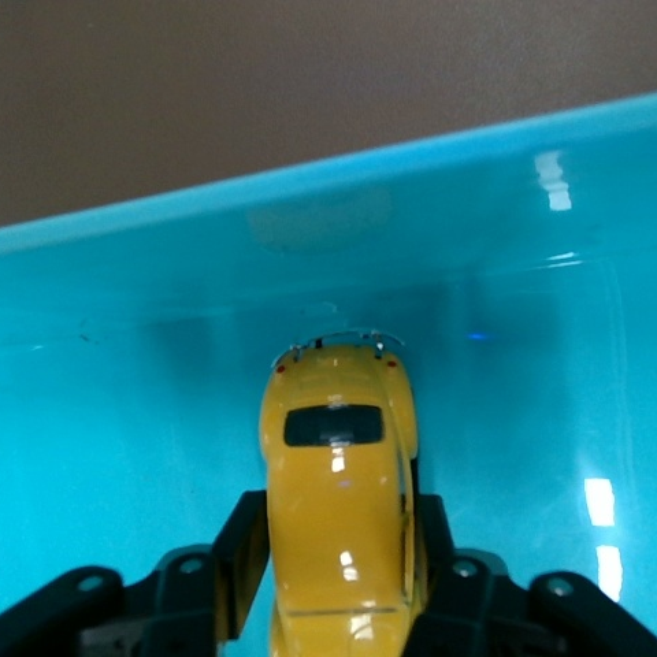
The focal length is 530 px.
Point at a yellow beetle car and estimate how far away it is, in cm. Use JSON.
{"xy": [340, 527], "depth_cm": 13.9}
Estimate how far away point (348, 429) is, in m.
0.14
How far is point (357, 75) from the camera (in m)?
0.17
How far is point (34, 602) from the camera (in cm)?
10.2
